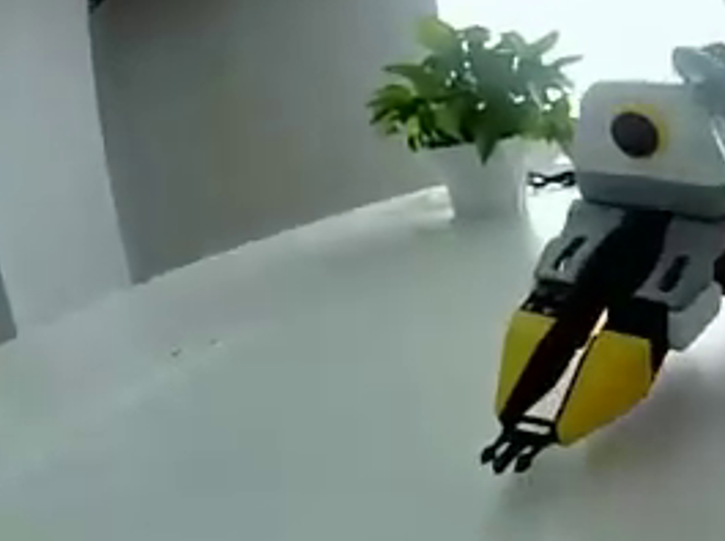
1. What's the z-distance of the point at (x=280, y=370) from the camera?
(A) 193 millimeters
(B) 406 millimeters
B
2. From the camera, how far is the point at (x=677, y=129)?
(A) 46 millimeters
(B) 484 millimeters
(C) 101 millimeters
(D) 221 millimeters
D
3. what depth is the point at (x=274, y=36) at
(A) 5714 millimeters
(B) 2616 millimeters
B
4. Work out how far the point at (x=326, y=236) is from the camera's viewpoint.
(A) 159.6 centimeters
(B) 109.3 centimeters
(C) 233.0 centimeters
B
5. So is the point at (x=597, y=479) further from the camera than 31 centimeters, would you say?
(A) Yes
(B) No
B
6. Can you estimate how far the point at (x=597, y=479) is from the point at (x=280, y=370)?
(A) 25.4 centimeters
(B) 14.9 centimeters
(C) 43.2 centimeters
A
